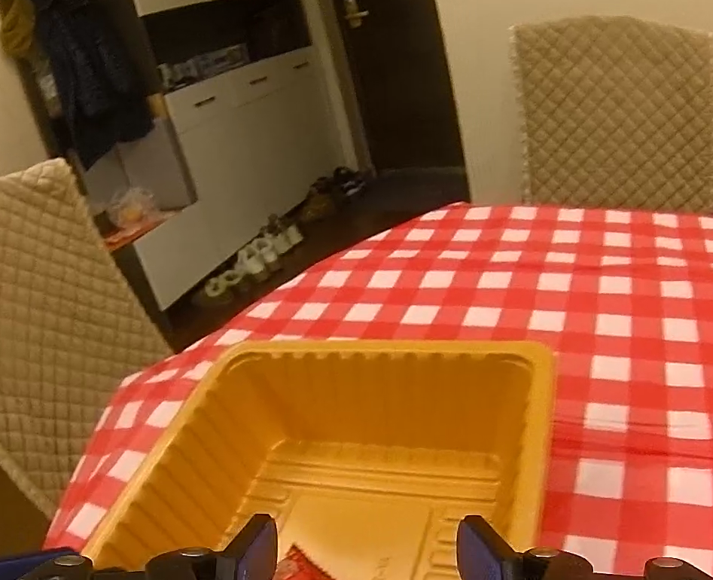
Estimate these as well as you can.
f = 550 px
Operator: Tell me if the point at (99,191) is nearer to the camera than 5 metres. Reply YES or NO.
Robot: YES
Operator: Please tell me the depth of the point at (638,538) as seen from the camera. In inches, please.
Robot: I'd estimate 9.9 inches.
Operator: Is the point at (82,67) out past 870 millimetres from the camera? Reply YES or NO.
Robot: YES
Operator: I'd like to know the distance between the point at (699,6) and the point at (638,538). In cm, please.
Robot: Best guess: 129.9 centimetres.
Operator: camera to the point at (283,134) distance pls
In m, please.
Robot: Close to 2.891 metres.
